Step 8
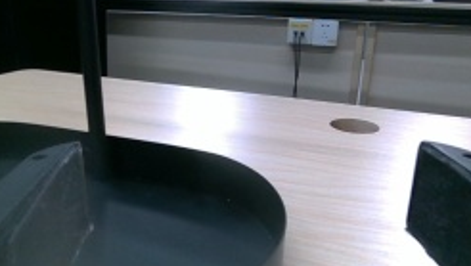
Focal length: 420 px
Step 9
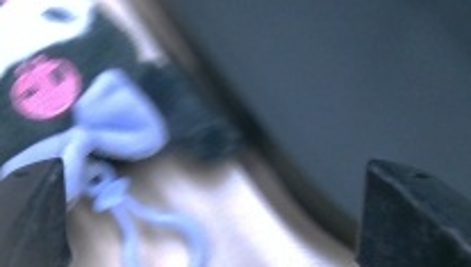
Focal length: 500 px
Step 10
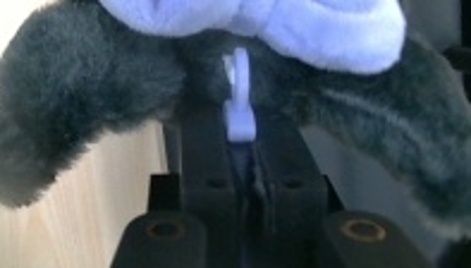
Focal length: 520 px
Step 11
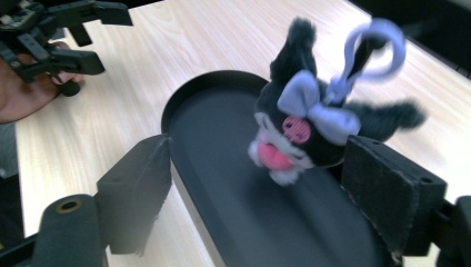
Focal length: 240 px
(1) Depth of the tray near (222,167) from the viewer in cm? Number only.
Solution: 27.1
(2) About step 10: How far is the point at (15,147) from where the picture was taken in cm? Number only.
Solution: 8.5
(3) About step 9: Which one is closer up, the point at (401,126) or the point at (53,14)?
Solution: point at (53,14)
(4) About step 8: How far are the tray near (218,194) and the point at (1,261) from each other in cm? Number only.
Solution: 20.9
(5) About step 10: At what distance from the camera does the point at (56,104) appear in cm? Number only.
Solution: 8.7
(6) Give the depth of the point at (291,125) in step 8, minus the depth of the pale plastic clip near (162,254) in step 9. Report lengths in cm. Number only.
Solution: 26.6
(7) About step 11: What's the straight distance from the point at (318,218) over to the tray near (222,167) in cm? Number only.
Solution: 11.2
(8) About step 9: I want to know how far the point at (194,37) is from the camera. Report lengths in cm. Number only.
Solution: 19.6
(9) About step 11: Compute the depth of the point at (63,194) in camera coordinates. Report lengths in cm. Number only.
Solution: 25.2
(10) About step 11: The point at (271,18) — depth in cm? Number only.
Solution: 44.4
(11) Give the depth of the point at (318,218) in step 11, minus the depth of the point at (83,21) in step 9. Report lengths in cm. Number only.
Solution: 8.6
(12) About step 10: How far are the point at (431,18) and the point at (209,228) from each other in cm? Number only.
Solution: 21.7
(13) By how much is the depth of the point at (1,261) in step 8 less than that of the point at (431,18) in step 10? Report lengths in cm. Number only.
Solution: 19.7
